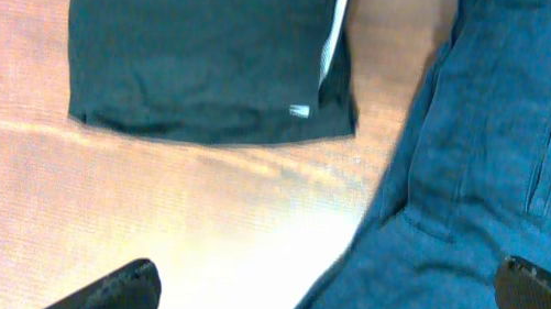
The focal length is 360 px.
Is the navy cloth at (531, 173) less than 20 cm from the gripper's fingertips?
No.
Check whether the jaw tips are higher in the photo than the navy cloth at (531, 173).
No.
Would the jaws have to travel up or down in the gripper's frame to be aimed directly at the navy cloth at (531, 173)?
Down.
